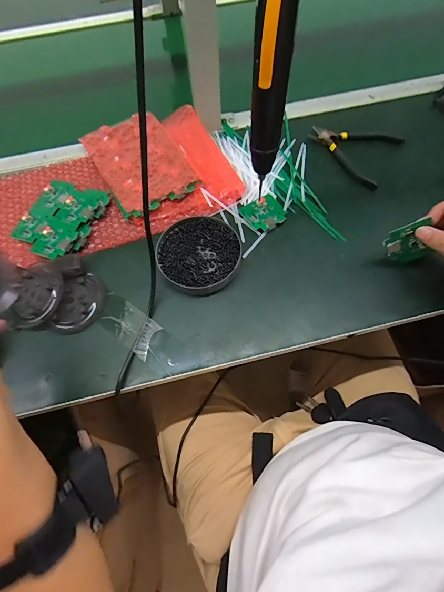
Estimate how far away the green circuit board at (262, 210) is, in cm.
44.1
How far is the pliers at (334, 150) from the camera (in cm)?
50.0
